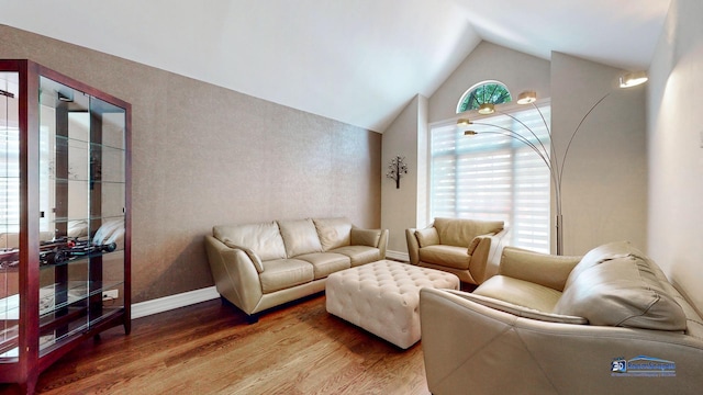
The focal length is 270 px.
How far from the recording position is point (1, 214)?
1.62 metres

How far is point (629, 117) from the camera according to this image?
9.59 ft

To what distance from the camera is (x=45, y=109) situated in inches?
69.2

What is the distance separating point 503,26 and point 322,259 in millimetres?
3588

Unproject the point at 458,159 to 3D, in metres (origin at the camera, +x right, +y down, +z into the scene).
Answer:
(1.79, -0.63, 4.50)

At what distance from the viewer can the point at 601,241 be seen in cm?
308

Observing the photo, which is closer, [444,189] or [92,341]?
[92,341]

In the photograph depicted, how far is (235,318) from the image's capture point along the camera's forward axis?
8.23 feet

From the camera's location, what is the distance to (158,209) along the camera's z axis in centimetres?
266

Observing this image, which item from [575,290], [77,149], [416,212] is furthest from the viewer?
[416,212]

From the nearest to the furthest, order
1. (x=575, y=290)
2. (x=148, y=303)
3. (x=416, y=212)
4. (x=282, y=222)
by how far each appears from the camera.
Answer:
1. (x=575, y=290)
2. (x=148, y=303)
3. (x=282, y=222)
4. (x=416, y=212)

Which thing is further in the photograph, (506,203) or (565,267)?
(506,203)

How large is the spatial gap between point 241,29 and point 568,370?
334 cm

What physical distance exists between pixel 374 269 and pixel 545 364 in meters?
1.74

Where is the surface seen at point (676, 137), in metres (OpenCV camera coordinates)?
(2.10, -0.39, 1.74)

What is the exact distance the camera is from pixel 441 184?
4.73 m

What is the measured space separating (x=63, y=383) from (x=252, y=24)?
3.07 metres

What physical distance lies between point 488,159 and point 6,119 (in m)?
4.95

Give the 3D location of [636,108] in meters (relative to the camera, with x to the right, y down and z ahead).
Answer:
(3.05, -0.96, 2.89)

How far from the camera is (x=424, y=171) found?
4770 mm

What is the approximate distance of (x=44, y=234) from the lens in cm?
173

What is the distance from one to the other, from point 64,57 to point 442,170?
470 cm
